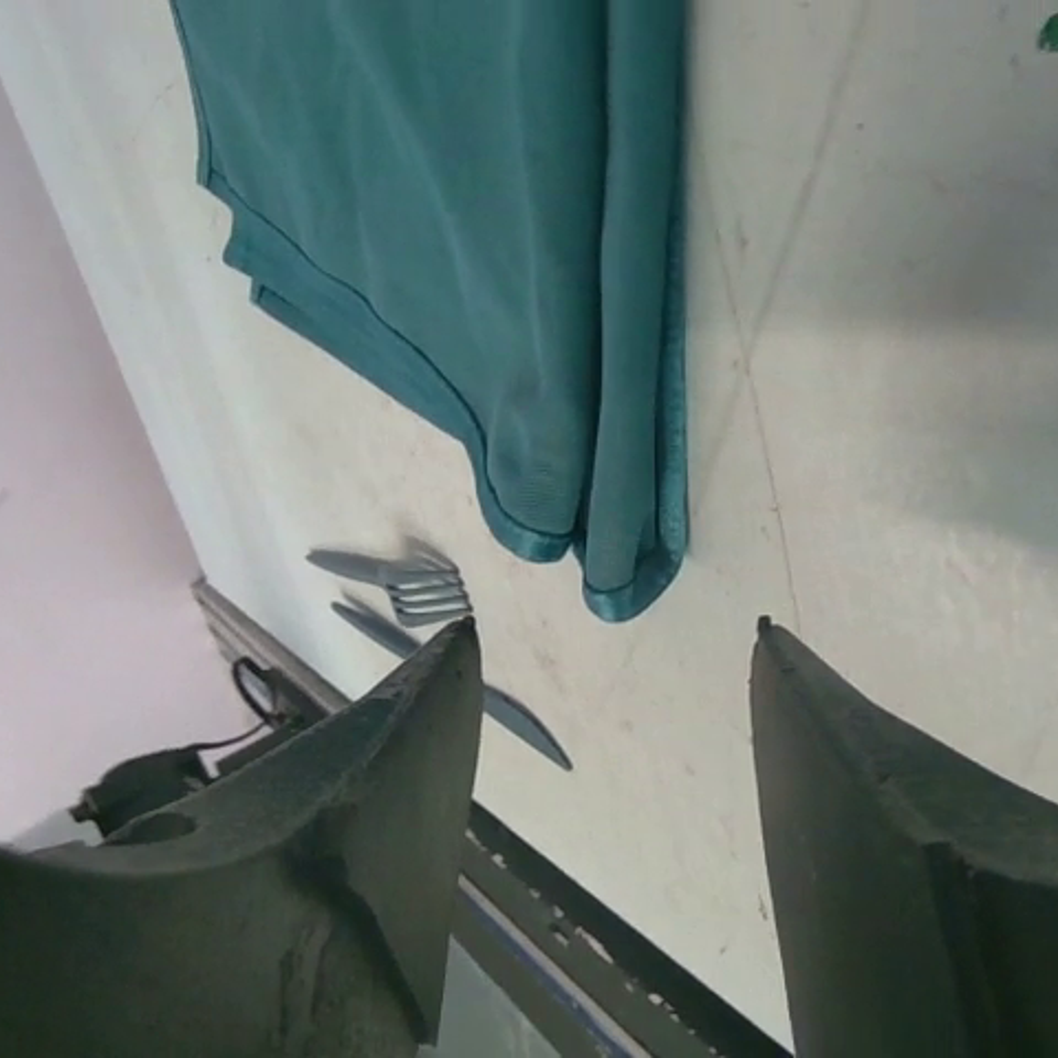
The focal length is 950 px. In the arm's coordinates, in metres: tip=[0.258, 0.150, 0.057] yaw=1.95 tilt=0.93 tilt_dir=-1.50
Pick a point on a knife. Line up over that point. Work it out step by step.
Knife: at (510, 715)
Spot straight below the gripper: (827, 523)
Offset right in the picture ≈ -0.118 m
Offset up in the picture ≈ -0.152 m
Picture right, in the arm's axes = (cos(yaw), sin(yaw)) = (cos(1.95), sin(1.95)) = (-0.370, 0.929)
Picture up, in the arm's axes = (-sin(yaw), cos(yaw)) = (-0.929, -0.370)
Move = offset right · picture right + offset up · picture up = -0.118 · (-0.370, 0.929) + (-0.152) · (-0.929, -0.370) = (0.185, -0.053) m
Target = tip + move = (0.258, 0.150) + (0.185, -0.053) = (0.443, 0.097) m
Length of the move = √(0.185² + (-0.053)²) = 0.192 m
Lined up already (within 0.02 m)? 0.192 ≥ 0.02, so no
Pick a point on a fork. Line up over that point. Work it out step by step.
Fork: at (426, 589)
Spot straight below the gripper: (827, 523)
Offset right in the picture ≈ -0.163 m
Offset up in the picture ≈ -0.122 m
Picture right, in the arm's axes = (cos(yaw), sin(yaw)) = (cos(1.95), sin(1.95)) = (-0.370, 0.929)
Picture up, in the arm's axes = (-sin(yaw), cos(yaw)) = (-0.929, -0.370)
Move = offset right · picture right + offset up · picture up = -0.163 · (-0.370, 0.929) + (-0.122) · (-0.929, -0.370) = (0.174, -0.106) m
Target = tip + move = (0.258, 0.150) + (0.174, -0.106) = (0.432, 0.044) m
Length of the move = √(0.174² + (-0.106)²) = 0.204 m
Lined up already (within 0.02 m)? 0.204 ≥ 0.02, so no
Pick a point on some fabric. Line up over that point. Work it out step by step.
Fabric: at (444, 137)
Spot straight below the gripper: (827, 523)
Offset right in the picture ≈ -0.120 m
Offset up in the picture ≈ 0.044 m
Picture right, in the arm's axes = (cos(yaw), sin(yaw)) = (cos(1.95), sin(1.95)) = (-0.370, 0.929)
Picture up, in the arm's axes = (-sin(yaw), cos(yaw)) = (-0.929, -0.370)
Move = offset right · picture right + offset up · picture up = -0.120 · (-0.370, 0.929) + 0.044 · (-0.929, -0.370) = (0.004, -0.128) m
Target = tip + move = (0.258, 0.150) + (0.004, -0.128) = (0.262, 0.022) m
Length of the move = √(0.004² + (-0.128)²) = 0.128 m
Lined up already (within 0.02 m)? 0.128 ≥ 0.02, so no
